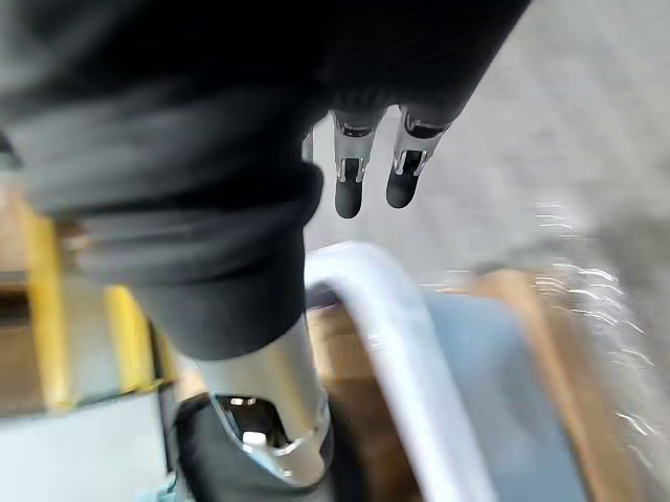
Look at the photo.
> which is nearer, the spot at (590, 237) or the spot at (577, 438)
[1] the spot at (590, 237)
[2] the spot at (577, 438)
2
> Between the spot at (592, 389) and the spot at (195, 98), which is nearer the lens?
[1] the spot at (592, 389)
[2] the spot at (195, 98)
2
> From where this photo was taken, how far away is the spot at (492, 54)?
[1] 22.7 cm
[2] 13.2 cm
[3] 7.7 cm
3
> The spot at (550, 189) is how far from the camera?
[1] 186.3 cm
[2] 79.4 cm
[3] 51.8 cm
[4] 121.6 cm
3
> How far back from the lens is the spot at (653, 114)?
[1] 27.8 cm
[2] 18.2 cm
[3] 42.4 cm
3
